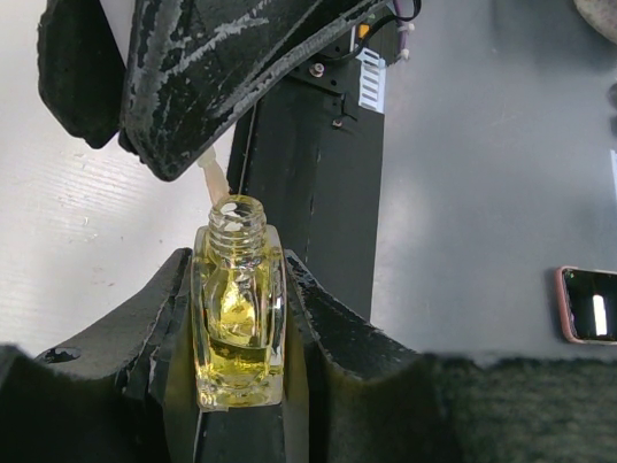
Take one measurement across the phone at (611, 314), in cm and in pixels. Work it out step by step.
True span ≈ 8.0 cm
Edges: (610, 344), (613, 273)
Span in pixels = √((613 - 610)² + (344 - 273)²) = 71 px
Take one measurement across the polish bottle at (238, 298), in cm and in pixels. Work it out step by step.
True span ≈ 5.0 cm
Edges: (238, 195), (238, 407)
Span in pixels = 407 - 195 = 212 px
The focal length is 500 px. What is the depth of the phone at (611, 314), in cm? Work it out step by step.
Depth = focal length × true span / span in pixels = 500 × 8.0 / 71 = 56.3 cm
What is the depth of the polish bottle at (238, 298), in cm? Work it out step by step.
Depth = focal length × true span / span in pixels = 500 × 5.0 / 212 = 11.8 cm
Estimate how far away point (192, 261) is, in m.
0.130
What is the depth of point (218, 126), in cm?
8.6
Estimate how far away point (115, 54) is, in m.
0.090
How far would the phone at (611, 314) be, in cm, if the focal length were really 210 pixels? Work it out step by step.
Depth = focal length × true span / span in pixels = 210 × 8.0 / 71 = 23.7 cm
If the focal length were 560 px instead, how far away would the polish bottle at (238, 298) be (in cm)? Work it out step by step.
Depth = focal length × true span / span in pixels = 560 × 5.0 / 212 = 13.2 cm
